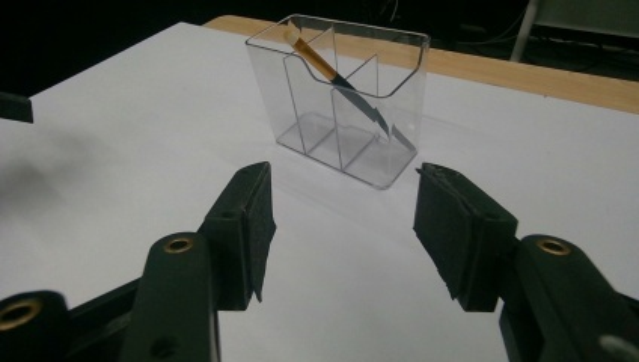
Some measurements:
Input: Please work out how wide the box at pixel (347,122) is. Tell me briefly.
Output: From the image, the width of the box at pixel (347,122) is estimated at 5.1 in.
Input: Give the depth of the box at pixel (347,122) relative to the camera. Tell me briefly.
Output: In this image, the depth of the box at pixel (347,122) is roughly 9.2 in.
